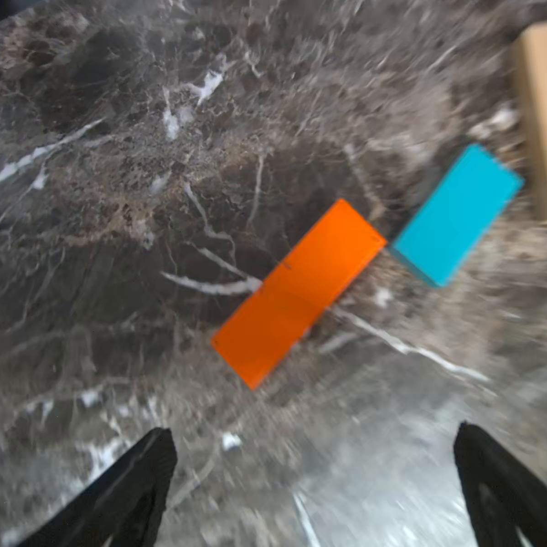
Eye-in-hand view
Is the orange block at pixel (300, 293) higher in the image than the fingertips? Yes
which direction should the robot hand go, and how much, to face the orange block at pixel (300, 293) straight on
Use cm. Left: 0.5 cm, up: 1.2 cm
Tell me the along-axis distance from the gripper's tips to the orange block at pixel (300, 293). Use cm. ~6.0 cm
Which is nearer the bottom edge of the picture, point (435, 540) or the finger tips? Point (435, 540)
